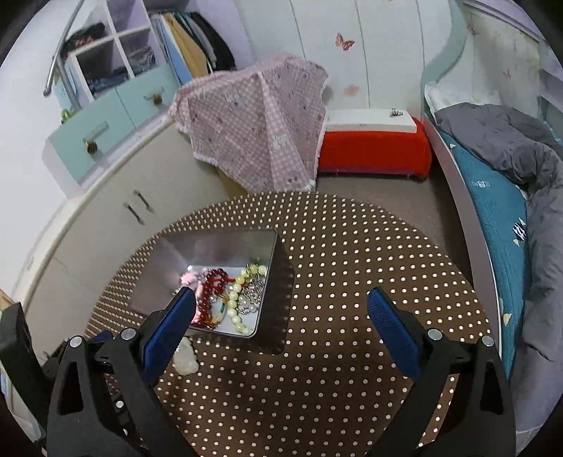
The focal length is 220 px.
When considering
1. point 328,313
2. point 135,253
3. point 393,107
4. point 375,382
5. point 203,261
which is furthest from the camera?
point 393,107

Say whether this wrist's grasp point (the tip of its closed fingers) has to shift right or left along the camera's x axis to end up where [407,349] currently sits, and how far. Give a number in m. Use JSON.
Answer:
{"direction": "right", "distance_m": 0.048}

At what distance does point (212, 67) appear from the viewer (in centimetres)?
98.6

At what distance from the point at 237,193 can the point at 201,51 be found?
2.962ft

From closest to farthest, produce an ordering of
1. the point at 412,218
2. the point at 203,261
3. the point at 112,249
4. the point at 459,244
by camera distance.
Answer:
1. the point at 203,261
2. the point at 112,249
3. the point at 459,244
4. the point at 412,218

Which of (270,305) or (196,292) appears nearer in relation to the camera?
(270,305)

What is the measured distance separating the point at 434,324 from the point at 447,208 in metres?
1.21

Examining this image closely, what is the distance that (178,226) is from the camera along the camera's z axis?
335 millimetres

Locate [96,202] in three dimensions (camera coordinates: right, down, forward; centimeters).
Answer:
(-65.0, -9.6, 56.2)

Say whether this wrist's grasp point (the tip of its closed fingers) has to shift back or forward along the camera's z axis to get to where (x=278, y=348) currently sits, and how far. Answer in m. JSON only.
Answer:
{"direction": "forward", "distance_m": 0.035}

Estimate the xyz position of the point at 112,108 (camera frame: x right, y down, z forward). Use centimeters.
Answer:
(-70.6, -50.9, 60.2)

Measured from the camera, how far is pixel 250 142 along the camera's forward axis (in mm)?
900

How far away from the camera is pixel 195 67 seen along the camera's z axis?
86.4cm

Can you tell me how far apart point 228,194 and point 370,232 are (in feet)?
3.82

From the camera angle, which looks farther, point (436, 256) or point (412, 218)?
point (412, 218)

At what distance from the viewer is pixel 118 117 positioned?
25.34 inches

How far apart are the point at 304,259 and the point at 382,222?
10.1cm

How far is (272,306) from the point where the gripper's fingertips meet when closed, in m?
0.03

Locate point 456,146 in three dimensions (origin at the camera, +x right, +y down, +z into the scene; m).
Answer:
(0.824, -0.389, 0.712)

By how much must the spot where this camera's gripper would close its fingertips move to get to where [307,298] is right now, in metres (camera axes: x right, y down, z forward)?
(0.025, 0.031, 0.076)

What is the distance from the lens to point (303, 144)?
98.4 cm

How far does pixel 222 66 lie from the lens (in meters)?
1.04

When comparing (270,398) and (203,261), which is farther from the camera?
(203,261)

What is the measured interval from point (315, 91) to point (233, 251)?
117.5 cm

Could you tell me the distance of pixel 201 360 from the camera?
18.2 centimetres

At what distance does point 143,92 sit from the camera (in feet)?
2.35

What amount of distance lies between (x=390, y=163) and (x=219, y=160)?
3.245ft
